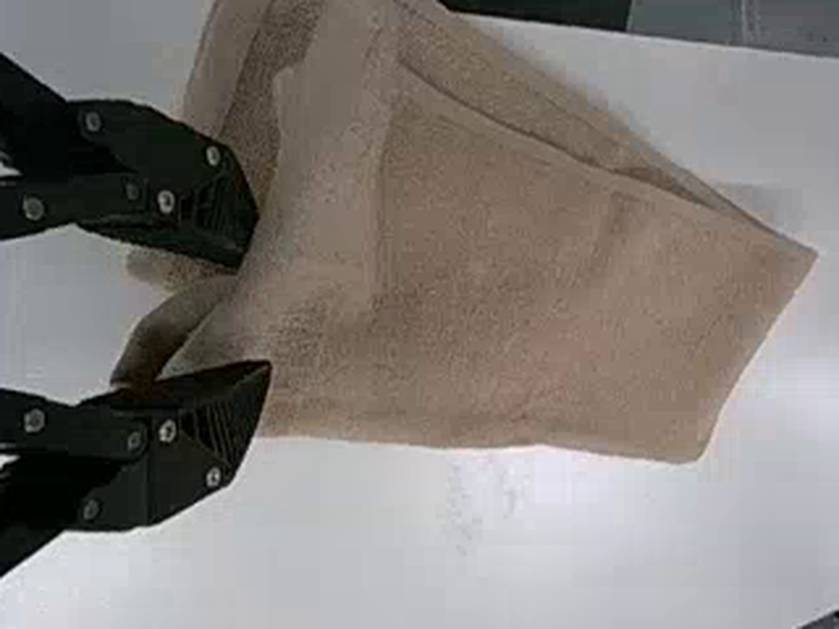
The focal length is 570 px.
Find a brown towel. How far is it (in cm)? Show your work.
Position in the image: (504, 289)
Opposite edges: (432, 443), (527, 67)
Size in the image = sqrt((527 - 432)^2 + (443 - 67)^2) = 388 px
Actual size ≈ 20.2 cm
Depth = focal length * actual size / size in the image = 570 * 20.2 / 388 = 29.7 cm
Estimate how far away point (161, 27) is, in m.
0.215
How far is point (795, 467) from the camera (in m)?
0.521
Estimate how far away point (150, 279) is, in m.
0.243
